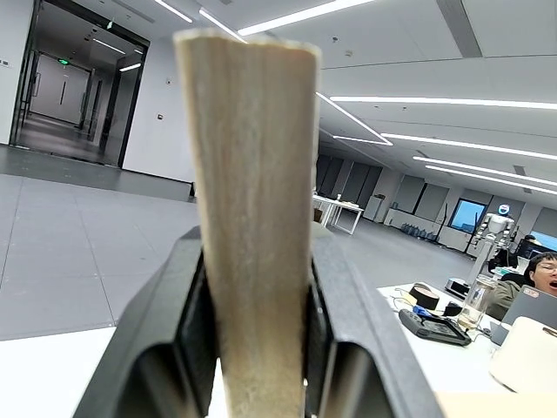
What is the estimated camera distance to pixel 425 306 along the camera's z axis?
3.035 ft

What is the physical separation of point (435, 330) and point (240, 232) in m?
0.91

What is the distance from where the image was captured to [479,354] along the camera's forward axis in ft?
2.47

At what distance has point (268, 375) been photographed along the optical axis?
0.227 ft

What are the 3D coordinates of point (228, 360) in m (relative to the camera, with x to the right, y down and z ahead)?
(-0.012, 0.037, 0.068)

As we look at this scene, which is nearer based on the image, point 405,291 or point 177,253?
point 177,253

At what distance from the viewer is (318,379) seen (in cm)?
5.9

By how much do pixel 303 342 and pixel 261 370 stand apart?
0.01 meters

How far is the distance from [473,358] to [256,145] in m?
0.95

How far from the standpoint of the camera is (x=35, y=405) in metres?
0.28

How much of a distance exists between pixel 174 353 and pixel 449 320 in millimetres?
1010

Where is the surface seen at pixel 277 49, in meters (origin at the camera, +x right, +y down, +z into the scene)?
(0.001, -0.034, 0.053)

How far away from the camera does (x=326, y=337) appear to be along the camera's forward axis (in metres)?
0.05

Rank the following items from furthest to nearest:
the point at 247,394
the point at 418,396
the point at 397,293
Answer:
the point at 397,293, the point at 247,394, the point at 418,396

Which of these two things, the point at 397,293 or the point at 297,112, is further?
the point at 397,293

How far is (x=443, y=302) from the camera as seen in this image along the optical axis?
100.2 centimetres

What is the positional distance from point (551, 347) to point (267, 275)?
913 millimetres

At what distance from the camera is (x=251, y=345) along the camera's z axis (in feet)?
0.21

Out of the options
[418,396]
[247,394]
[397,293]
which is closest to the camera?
[418,396]

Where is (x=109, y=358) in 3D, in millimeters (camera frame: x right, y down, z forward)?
(-33, 28, 53)

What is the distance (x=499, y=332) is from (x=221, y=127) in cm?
115.9

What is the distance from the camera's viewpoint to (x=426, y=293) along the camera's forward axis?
955 mm
